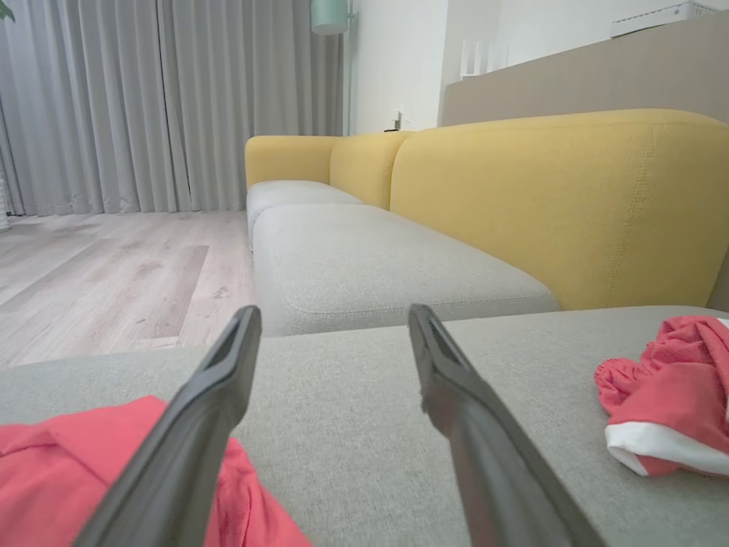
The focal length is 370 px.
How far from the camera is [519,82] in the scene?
1.365 metres

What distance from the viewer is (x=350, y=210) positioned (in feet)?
4.856

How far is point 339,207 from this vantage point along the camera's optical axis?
1.501 metres

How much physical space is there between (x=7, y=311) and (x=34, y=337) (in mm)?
314

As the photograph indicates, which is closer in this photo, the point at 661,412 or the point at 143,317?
the point at 661,412

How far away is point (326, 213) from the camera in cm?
136.7

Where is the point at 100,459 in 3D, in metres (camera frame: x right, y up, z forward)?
(-0.139, -0.098, 0.178)

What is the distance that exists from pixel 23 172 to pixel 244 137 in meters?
1.859

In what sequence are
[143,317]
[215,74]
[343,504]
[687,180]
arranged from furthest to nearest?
[215,74]
[143,317]
[687,180]
[343,504]

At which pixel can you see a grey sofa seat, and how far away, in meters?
(364, 257), 0.787 meters

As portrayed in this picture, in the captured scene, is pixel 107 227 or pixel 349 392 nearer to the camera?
pixel 349 392

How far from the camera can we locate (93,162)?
299.1 cm

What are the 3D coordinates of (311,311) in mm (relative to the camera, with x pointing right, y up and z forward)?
(-87, -62, 603)

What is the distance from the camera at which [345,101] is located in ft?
11.207

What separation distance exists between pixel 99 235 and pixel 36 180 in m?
1.208

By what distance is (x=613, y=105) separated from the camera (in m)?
1.029

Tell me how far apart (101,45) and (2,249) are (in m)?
1.856

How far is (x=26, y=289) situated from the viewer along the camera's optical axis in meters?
1.452
